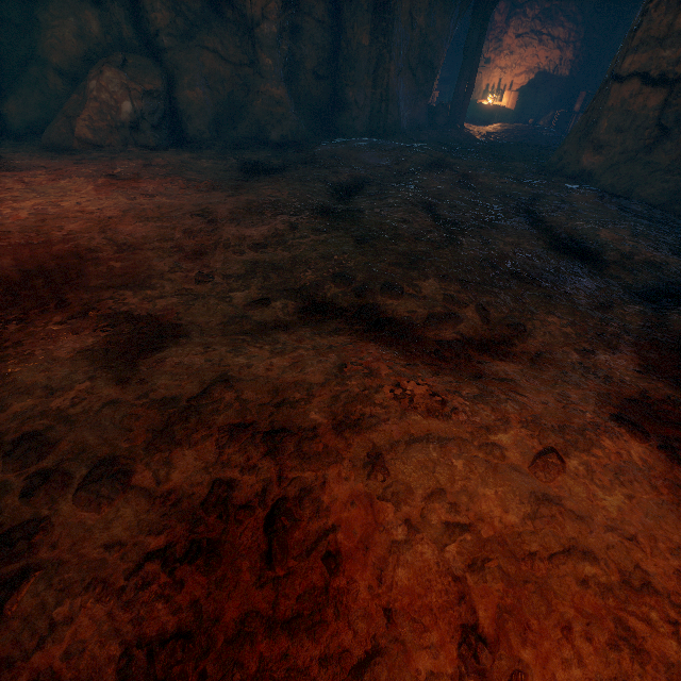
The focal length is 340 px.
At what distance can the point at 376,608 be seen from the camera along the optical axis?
1.21 meters

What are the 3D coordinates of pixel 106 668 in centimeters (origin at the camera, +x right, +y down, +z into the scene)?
(-72, 101, 105)

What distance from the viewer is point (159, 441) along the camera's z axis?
5.13 ft

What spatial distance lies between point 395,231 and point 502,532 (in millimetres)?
3016

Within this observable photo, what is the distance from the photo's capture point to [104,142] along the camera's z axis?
6.25 m

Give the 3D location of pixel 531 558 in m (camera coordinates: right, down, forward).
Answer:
(0.76, 0.87, 1.36)

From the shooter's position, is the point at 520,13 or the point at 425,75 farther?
the point at 520,13

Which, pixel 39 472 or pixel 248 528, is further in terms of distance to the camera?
pixel 39 472

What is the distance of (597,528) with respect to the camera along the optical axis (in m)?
1.48

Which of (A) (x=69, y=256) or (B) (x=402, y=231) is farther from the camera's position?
(B) (x=402, y=231)

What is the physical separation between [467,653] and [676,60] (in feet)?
26.4

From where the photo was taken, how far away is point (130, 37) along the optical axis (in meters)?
6.82

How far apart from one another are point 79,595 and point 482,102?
1818cm

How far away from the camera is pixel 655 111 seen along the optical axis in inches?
217

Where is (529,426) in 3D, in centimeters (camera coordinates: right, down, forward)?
(101, 46, 181)

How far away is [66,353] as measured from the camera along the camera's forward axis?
203cm

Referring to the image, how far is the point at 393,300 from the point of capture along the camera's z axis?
8.90 feet

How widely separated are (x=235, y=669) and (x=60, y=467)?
1.06 m

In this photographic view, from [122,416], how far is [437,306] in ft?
7.25

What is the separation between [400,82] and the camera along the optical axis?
9.39 meters

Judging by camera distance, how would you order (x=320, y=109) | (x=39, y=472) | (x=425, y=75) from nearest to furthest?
(x=39, y=472) < (x=320, y=109) < (x=425, y=75)

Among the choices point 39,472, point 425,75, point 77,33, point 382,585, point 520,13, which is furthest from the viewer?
point 520,13

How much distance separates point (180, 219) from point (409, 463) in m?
3.61
